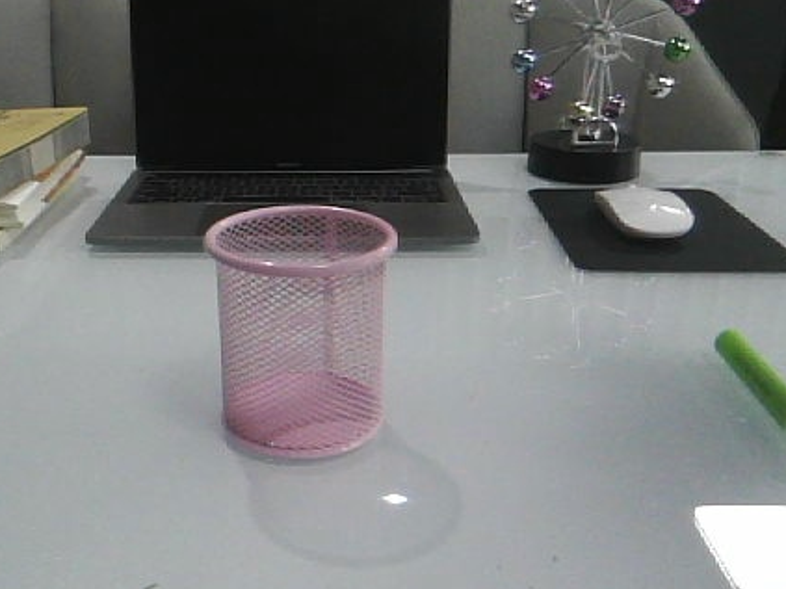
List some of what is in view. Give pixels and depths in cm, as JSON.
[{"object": "grey armchair", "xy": [536, 54], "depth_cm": 113.9}, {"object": "pink mesh pen holder", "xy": [303, 287], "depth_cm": 39.4}, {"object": "white computer mouse", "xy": [640, 210], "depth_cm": 70.2}, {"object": "grey laptop", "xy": [261, 77], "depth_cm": 86.6}, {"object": "ferris wheel desk ornament", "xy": [588, 147], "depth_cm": 87.7}, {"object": "middle cream book", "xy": [12, 210], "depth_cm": 69.7}]
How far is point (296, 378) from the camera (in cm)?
41.1
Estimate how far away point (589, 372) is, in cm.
51.7
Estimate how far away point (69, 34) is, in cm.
124.3
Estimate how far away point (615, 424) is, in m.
0.47
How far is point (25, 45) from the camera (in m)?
1.23
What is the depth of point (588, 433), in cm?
45.6
